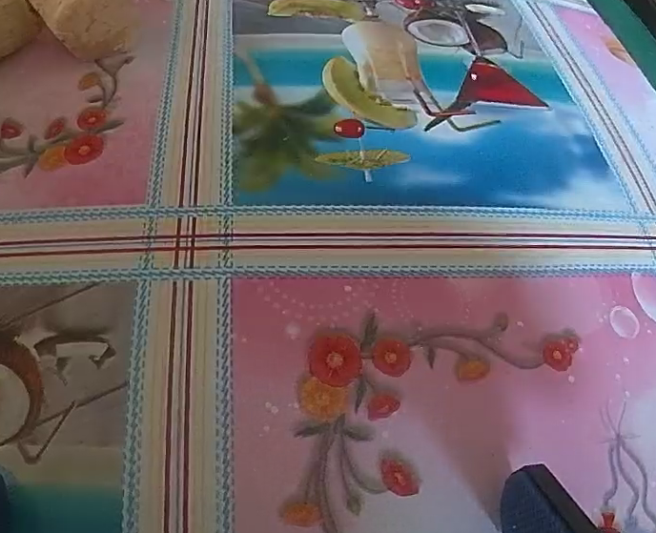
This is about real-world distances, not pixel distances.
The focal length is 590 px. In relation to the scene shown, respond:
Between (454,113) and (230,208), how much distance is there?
3.19 inches

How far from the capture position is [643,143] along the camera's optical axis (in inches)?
7.44

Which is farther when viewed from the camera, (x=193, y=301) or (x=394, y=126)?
(x=394, y=126)

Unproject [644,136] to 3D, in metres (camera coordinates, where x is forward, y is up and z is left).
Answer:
(0.191, 0.048, -0.118)

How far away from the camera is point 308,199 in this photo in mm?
153

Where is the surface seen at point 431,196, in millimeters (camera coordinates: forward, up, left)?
(159, 19, -29)

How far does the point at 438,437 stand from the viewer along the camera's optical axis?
119 mm

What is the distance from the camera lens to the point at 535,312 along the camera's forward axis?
14.1 cm

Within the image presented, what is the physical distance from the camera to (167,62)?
0.183m

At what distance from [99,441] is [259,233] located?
0.064 metres

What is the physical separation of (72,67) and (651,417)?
20.3 cm

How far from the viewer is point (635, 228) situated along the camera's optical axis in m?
0.163

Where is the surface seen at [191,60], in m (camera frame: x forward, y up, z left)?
(0.184, 0.070, 0.044)

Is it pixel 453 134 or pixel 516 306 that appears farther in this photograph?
pixel 453 134

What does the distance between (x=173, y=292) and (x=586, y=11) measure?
9.30 inches

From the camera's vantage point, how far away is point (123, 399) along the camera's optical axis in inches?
4.56

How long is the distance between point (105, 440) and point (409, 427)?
0.208 feet

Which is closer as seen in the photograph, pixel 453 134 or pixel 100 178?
pixel 100 178

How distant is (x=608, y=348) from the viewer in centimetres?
13.7

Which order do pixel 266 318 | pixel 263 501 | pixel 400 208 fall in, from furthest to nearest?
pixel 400 208, pixel 266 318, pixel 263 501

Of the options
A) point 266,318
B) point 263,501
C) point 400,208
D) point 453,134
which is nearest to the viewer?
point 263,501

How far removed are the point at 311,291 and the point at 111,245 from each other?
51mm

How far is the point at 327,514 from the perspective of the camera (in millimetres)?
107
